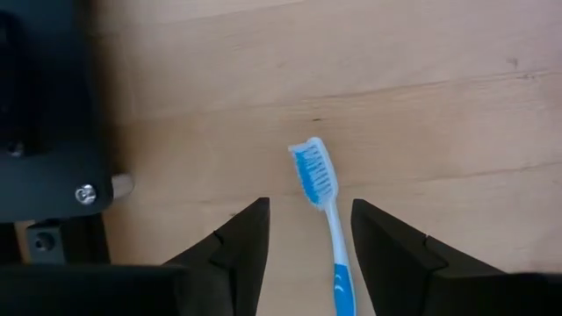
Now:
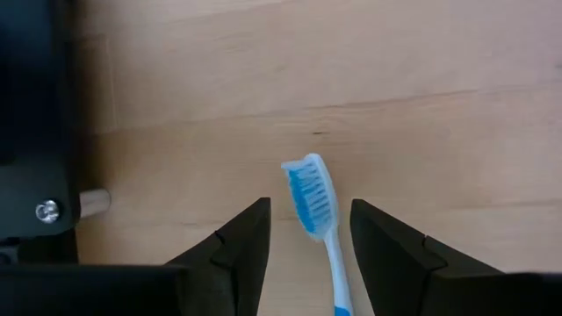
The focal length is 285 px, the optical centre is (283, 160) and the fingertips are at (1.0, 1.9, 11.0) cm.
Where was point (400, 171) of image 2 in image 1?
[389, 150]
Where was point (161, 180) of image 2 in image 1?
[179, 164]
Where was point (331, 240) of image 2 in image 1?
[331, 208]
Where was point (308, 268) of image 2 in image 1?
[312, 233]
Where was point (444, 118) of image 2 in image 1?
[423, 104]
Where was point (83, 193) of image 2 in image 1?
[114, 177]
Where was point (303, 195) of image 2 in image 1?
[308, 172]
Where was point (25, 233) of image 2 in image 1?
[64, 215]
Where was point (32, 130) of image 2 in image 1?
[64, 122]
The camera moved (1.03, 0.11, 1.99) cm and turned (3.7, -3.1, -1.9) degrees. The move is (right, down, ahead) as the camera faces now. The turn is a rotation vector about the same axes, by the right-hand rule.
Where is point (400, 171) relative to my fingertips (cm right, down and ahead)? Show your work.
In image 1: (389, 150)
Lens distortion: small
Corrected for the turn = (389, 150) rotated by (-3.7, 3.1, 1.9) degrees = (407, 172)
Parallax in x = 407 - 400 = 7 px, too small to triangulate
Estimated depth ≈ 11.9 cm
Right of the camera = (x - centre x) · depth / focal length = (400 - 283) · 11.9 / 285 = 4.9 cm
Down from the camera = (y - centre y) · depth / focal length = (171 - 160) · 11.9 / 285 = 0.5 cm
Offset = (right, down, depth) - fingertips = (4.9, 0.5, 11.9) - (1.0, 1.9, 11.0) = (3.9, -1.4, 0.9) cm
Would the fingertips close on that exact spot? maybe
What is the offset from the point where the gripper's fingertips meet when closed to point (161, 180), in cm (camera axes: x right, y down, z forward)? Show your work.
In image 1: (179, 164)
Lens distortion: small
Corrected for the turn = (179, 164) rotated by (-3.7, 3.1, 1.9) degrees = (196, 179)
Parallax in x = 196 - 161 = 35 px
Pixels from centre = 196 - 283 = -87 px
Depth = (focal length · move right - pixels from centre · move ahead) / parallax = (285 · 1.03 - (-87) · 1.99) / 35 = (293.55 - (-173.13)) / 35 = 466.68 / 35 = 13.3 cm
Right of the camera = (x - centre x) · depth / focal length = (161 - 283) · 13.3 / 285 = -5.7 cm
Down from the camera = (y - centre y) · depth / focal length = (180 - 160) · 13.3 / 285 = 0.9 cm
Offset = (right, down, depth) - fingertips = (-5.7, 0.9, 13.3) - (1.0, 1.9, 11.0) = (-6.7, -1.0, 2.3) cm
Would the fingertips close on that exact spot? no
